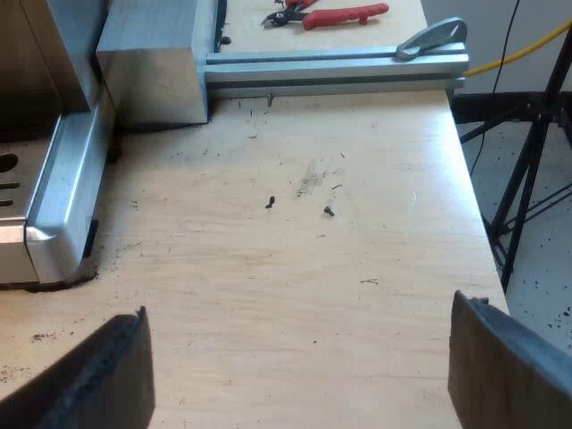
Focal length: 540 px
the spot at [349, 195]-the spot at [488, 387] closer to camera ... The spot at [488, 387].
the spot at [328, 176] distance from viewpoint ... 46.1 centimetres.
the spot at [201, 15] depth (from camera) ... 49.3 centimetres.
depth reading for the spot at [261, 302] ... 38.6 centimetres.
